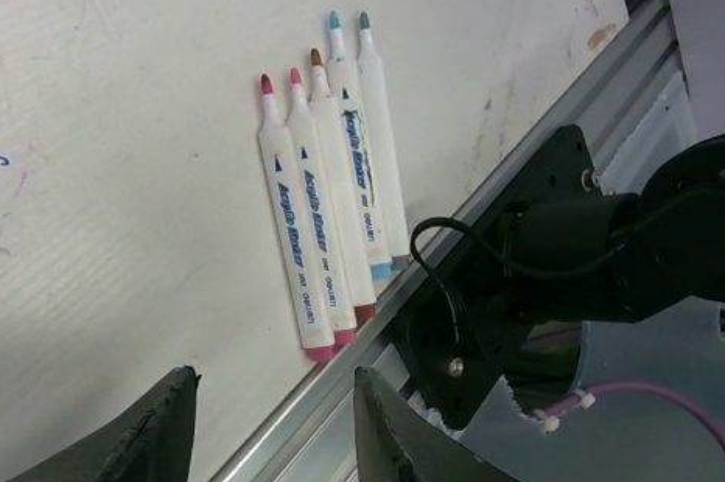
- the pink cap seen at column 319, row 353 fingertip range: 0.10 metres
